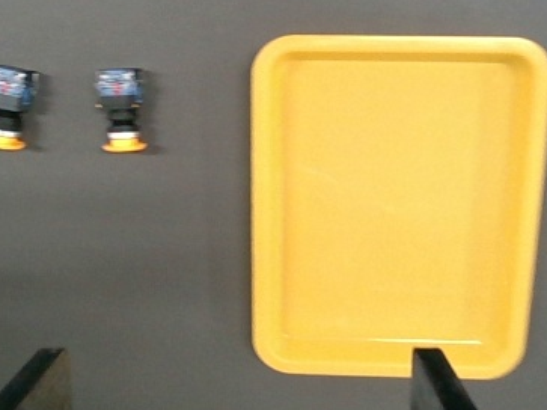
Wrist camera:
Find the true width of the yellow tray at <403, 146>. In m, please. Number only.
0.268
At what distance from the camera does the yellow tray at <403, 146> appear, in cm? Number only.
56.0
